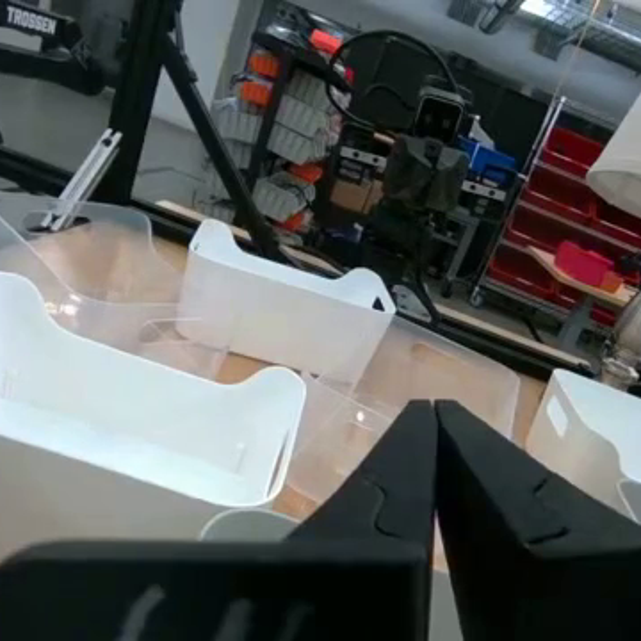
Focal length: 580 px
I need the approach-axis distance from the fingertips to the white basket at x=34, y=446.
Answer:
8.9 cm
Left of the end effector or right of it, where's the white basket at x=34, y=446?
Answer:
left
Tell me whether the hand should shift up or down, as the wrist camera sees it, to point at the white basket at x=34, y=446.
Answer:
down
